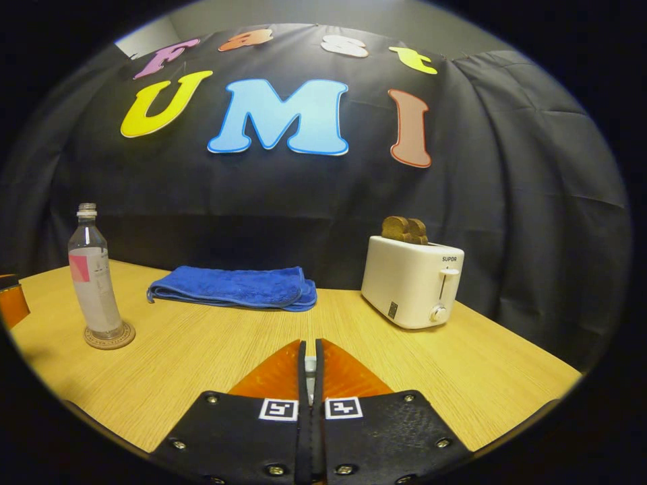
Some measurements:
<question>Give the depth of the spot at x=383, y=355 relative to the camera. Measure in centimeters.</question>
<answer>25.5</answer>
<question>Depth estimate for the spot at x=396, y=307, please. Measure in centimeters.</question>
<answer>34.4</answer>
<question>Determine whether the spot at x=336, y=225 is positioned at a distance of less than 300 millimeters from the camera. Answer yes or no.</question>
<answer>No.</answer>
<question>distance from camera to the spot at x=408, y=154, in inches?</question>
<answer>21.1</answer>
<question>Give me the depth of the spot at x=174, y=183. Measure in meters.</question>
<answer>0.444</answer>
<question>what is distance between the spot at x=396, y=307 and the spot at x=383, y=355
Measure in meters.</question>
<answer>0.110</answer>
